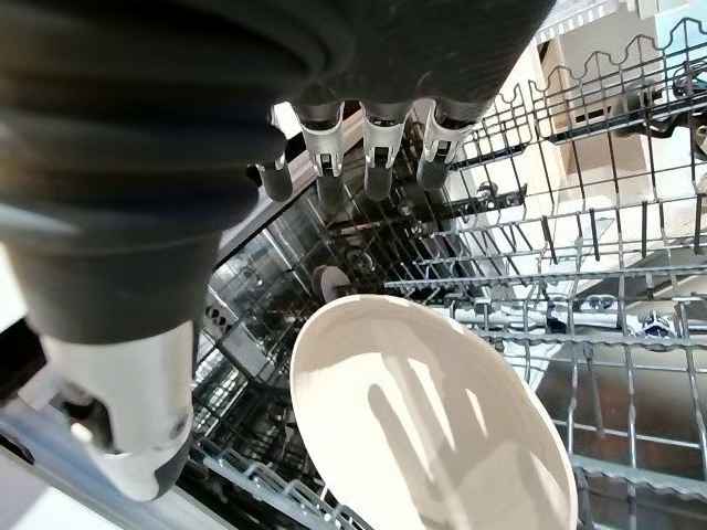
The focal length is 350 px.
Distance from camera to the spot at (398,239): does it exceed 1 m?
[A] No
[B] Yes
[A]
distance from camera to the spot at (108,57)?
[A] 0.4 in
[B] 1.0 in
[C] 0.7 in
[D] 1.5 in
[D]
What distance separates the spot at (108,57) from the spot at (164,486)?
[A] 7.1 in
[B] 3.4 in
[B]
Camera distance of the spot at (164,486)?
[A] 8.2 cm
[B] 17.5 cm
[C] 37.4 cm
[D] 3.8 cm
[A]
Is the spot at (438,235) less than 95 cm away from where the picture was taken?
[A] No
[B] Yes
[B]
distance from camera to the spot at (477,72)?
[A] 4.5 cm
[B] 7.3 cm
[B]
